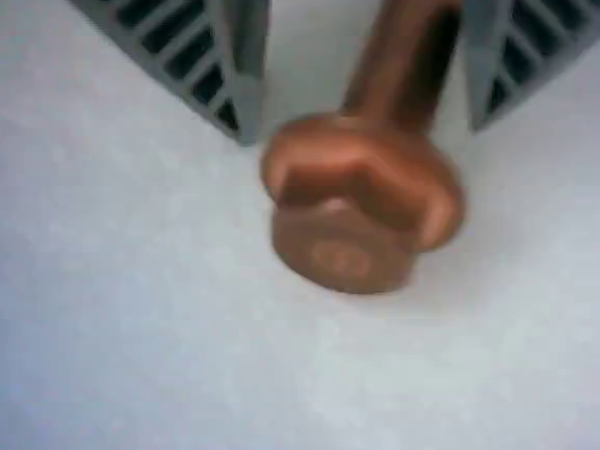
distance camera pixel (579, 76)
Roughly is fine.
11 centimeters
What's the depth to pixel (490, 202)? Roughly is fine.
13 centimeters
Tell me the distance from the camera to pixel (327, 96). Roughly is fine.
12 centimeters
Where along the depth axis is pixel (474, 243), counting from the camera? Roughly is fine.
13 centimeters
